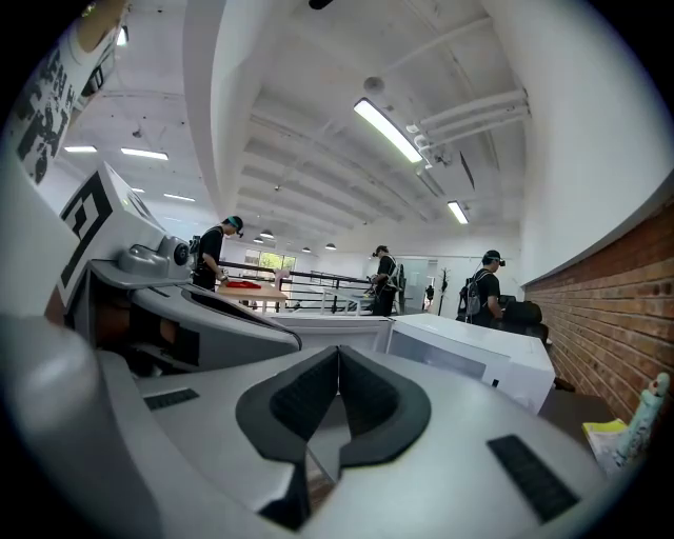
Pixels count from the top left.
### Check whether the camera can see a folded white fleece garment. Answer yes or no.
no

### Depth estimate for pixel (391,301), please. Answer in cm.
approximately 242 centimetres

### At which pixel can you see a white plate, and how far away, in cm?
I can't see the white plate here.

